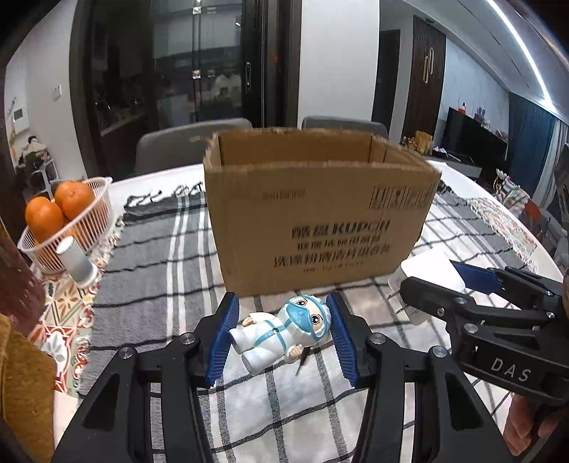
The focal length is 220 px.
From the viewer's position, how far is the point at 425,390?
0.172 feet

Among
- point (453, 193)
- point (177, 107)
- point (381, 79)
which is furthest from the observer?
point (381, 79)

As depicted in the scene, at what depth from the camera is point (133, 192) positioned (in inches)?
17.74

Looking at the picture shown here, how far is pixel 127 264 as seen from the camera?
0.271m

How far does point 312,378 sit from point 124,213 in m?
0.452

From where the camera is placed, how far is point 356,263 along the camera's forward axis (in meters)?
0.238

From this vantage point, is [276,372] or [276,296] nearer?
[276,372]

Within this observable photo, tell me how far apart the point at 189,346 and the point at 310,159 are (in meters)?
0.284

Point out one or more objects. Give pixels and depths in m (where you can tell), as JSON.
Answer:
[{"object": "open cardboard box", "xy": [316, 217], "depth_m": 0.185}, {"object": "blue mask", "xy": [302, 318], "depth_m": 0.096}, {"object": "small white cylinder", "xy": [76, 261]}]

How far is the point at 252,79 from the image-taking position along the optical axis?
3.742ft

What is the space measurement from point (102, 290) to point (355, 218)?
336mm

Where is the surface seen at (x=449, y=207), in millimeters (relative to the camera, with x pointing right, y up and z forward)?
(431, 91, 439)

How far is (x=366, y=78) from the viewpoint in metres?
1.160

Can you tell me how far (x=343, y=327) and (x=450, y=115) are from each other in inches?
142.13

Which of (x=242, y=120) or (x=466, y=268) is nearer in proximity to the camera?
(x=466, y=268)

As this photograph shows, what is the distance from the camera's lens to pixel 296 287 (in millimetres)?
247

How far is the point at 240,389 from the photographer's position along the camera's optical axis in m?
0.165

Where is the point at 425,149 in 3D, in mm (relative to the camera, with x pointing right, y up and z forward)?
(1782, 1160, 2119)
